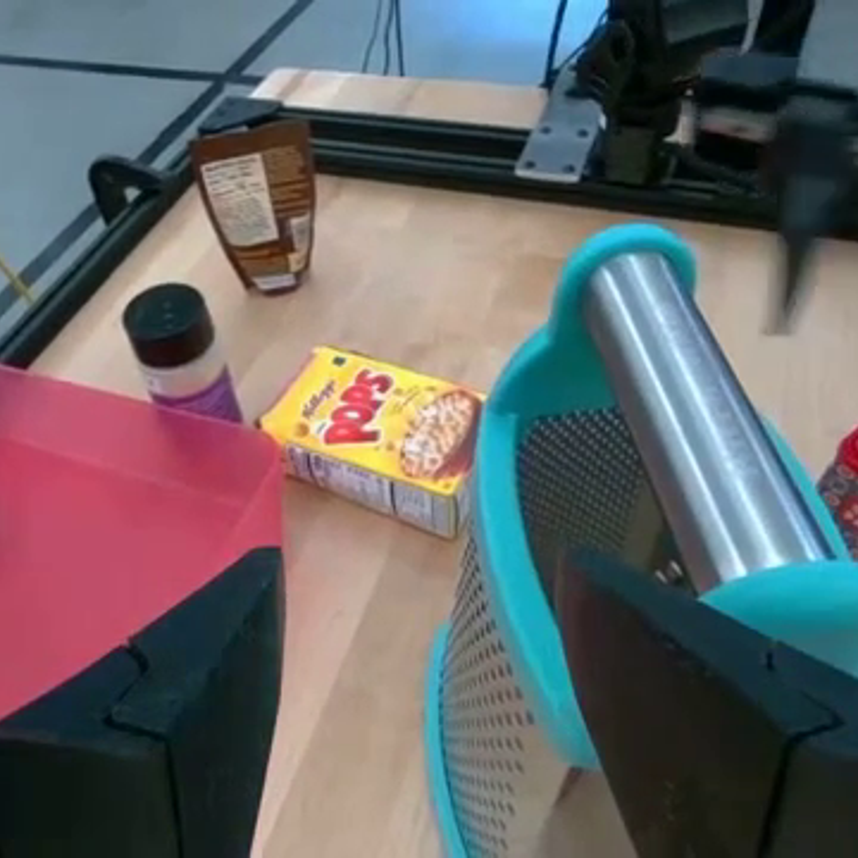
**Question:** A hand reaching in from which edge of the photo is more likely to knock the pink tray @ (125, 487), right or left?
**Answer:** left

**Question:** Measuring x from the photo's centre, increasing to the right, is the pink tray @ (125, 487)'s horizontal error negative or positive?
**Answer:** negative

